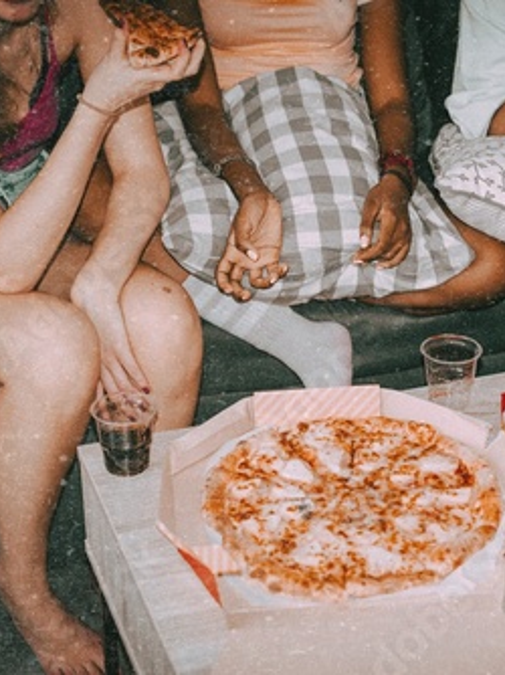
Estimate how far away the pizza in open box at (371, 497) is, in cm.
141.7
